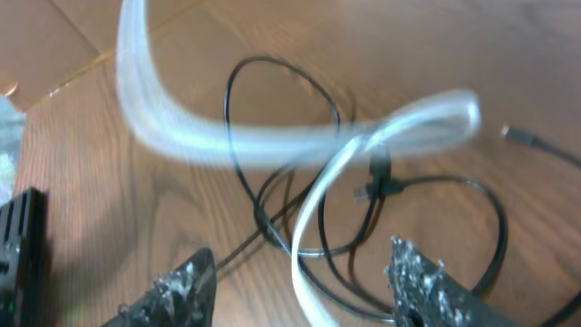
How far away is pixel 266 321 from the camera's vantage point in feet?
0.829

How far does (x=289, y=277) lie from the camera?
10.54 inches

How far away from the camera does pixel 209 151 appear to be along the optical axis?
15.93 inches

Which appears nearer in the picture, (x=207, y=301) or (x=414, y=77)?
(x=207, y=301)

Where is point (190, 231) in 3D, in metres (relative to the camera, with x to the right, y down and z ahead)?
(-0.103, 0.071, 0.336)

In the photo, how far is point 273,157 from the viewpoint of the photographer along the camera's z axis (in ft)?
1.181

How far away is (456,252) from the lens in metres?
0.235

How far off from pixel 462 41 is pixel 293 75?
8.24 inches

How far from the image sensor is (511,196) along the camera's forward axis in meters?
0.245

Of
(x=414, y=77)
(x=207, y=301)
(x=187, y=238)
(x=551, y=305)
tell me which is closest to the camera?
(x=207, y=301)

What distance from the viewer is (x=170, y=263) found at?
31.9cm

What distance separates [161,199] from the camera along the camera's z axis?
0.381 meters

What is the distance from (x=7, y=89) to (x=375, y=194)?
0.813 m

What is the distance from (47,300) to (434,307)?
0.420 m

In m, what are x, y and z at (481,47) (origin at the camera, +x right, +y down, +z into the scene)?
(0.212, -0.128, 0.352)

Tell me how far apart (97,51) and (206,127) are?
477 millimetres

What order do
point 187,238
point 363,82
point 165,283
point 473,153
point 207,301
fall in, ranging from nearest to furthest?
point 165,283 → point 207,301 → point 473,153 → point 187,238 → point 363,82

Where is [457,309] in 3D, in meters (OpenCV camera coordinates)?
(0.032, 0.028, 0.060)

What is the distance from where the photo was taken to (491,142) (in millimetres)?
279

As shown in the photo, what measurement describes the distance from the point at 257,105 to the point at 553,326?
0.357m

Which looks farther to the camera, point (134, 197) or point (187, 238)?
point (134, 197)

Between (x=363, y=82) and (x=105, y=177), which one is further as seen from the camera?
(x=105, y=177)

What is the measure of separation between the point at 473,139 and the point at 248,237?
0.736 ft
